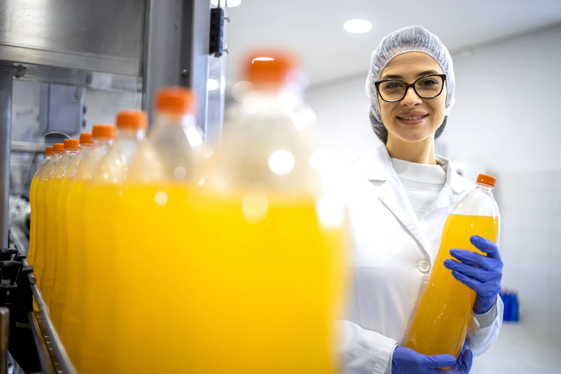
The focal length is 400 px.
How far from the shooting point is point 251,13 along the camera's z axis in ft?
10.3

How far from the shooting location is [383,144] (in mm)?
1398

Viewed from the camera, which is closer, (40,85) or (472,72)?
(40,85)

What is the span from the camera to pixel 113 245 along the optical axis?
37 cm

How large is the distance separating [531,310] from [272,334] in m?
3.86

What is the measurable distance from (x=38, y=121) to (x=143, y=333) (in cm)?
135

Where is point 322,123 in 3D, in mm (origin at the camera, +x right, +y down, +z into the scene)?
(575, -872, 5500)

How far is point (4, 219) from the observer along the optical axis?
1011mm

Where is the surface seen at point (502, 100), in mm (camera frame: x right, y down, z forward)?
(1945, -755, 3518)

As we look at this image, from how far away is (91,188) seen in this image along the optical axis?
0.41 meters

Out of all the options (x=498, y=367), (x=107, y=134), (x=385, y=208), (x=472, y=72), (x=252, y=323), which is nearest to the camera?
(x=252, y=323)

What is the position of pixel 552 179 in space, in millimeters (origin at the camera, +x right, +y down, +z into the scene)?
(2209, -63, 3260)

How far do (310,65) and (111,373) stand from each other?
4452 millimetres

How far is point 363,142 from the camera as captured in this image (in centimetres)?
493

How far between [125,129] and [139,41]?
45 cm

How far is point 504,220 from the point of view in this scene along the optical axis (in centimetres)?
356

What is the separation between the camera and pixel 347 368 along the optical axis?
1.02m

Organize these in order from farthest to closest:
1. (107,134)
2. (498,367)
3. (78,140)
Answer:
(498,367) → (78,140) → (107,134)

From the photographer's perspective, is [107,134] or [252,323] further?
[107,134]

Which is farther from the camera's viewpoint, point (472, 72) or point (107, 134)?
point (472, 72)

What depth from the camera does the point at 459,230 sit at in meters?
0.89

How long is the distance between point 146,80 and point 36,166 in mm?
1053

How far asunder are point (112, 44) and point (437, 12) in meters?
2.83
